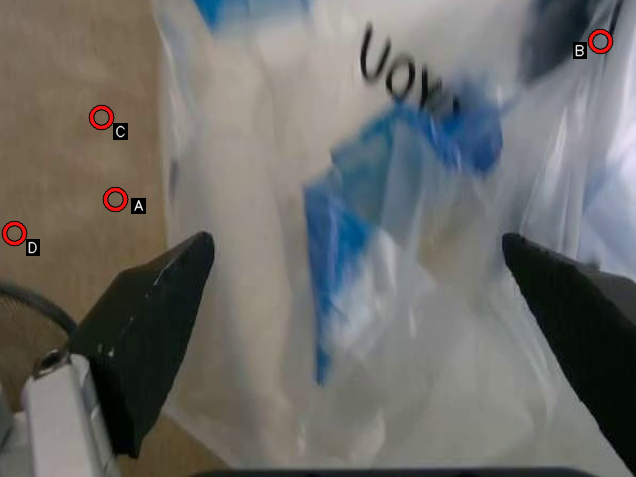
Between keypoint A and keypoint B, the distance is 78.0 cm.
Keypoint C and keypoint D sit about 33.4 cm from each other.
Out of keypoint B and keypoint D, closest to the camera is keypoint B.
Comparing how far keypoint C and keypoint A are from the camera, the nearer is keypoint A.
